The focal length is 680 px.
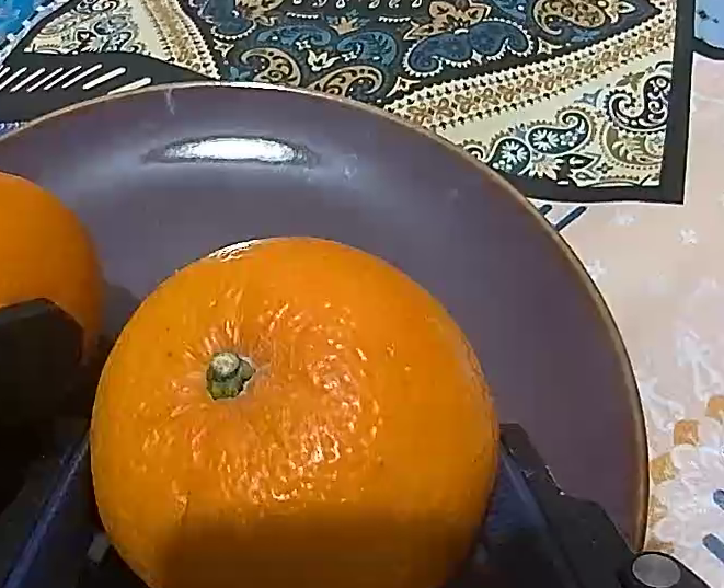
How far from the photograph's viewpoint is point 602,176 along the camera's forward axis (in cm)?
18.5

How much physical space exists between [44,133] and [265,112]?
0.063 meters

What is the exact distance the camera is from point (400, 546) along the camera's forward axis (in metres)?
0.086

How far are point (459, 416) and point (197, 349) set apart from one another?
3.8 centimetres

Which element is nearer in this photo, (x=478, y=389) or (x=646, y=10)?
(x=478, y=389)

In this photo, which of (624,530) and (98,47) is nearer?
(624,530)

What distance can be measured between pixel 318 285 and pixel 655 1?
0.637 ft

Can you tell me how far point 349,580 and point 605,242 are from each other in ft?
0.389

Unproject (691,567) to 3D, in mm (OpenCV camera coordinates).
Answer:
(70, 57, 122)

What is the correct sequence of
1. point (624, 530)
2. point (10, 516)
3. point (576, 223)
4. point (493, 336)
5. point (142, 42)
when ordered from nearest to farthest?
point (10, 516), point (624, 530), point (493, 336), point (576, 223), point (142, 42)

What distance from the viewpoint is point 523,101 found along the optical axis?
0.203m

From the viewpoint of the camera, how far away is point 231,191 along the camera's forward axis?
0.170 m

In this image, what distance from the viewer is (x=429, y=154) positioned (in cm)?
17.1

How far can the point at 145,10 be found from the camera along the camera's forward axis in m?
0.237

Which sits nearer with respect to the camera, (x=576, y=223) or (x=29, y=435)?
(x=29, y=435)

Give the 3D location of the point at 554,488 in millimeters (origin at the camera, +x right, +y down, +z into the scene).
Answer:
(28, 28, 93)

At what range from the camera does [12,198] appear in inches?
4.51

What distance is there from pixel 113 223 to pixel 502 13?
146 mm

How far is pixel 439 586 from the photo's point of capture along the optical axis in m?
0.093

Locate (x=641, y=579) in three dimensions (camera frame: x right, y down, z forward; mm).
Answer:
(35, 35, 73)

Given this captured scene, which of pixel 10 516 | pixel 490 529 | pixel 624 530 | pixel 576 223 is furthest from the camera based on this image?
pixel 576 223

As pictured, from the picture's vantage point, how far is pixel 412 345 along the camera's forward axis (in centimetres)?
9.5

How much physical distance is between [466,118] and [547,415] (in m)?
0.099
